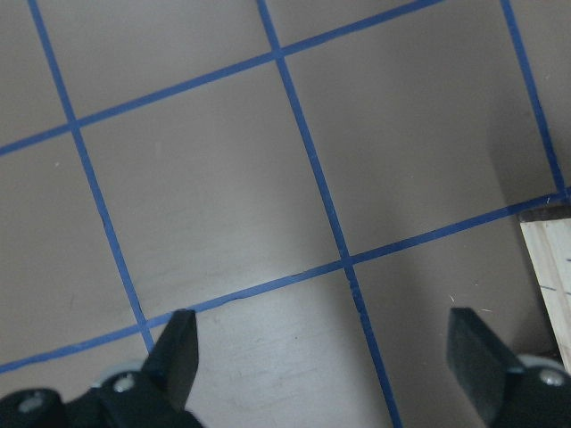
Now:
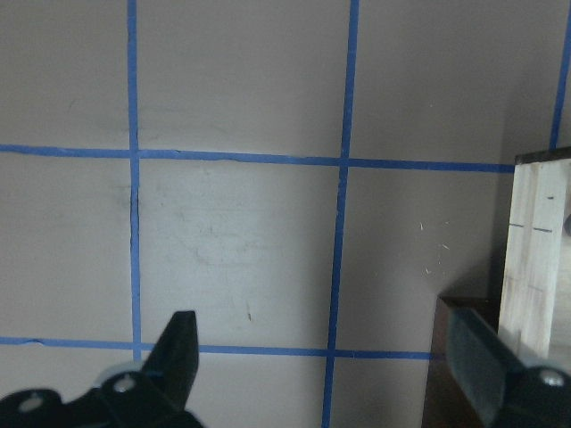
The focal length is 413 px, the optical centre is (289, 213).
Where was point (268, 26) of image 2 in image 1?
[226, 161]
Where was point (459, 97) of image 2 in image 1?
[436, 157]
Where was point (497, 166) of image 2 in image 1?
[506, 209]
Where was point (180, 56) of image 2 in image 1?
[155, 219]
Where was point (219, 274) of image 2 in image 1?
[263, 417]
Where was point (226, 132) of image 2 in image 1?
[221, 274]
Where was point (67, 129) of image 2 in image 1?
[75, 324]
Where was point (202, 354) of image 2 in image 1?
out of view
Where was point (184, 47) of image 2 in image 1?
[156, 210]
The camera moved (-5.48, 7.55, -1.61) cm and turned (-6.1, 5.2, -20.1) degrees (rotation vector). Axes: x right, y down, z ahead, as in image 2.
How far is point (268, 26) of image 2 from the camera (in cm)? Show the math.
In image 1: (226, 161)
Lens distortion: small
Corrected for the turn = (226, 161) rotated by (6.1, -5.2, 20.1) degrees = (216, 89)
Shift in y = 89 - 26 = 63 px
Pixels from centre = 89 - 213 = -124 px
Depth = (focal length * move down - pixels from centre * move ahead) / shift = (413 * 7.55 - (-124) * (-1.61)) / 63 = (3118.15 - 199.64) / 63 = 2918.51 / 63 = 46.3 cm
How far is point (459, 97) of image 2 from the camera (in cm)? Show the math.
In image 1: (436, 157)
Lens distortion: small
Corrected for the turn = (436, 157) rotated by (6.1, -5.2, 20.1) degrees = (415, 162)
Shift in y = 162 - 97 = 65 px
Pixels from centre = 162 - 213 = -51 px
Depth = (focal length * move down - pixels from centre * move ahead) / shift = (413 * 7.55 - (-51) * (-1.61)) / 65 = (3118.15 - 82.11) / 65 = 3036.04 / 65 = 46.7 cm
